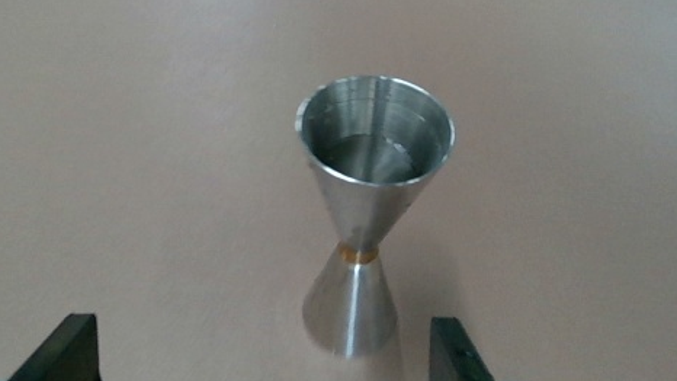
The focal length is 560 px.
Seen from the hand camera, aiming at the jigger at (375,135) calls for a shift up.
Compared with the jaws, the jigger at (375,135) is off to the right.
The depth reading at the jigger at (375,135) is 19 cm.
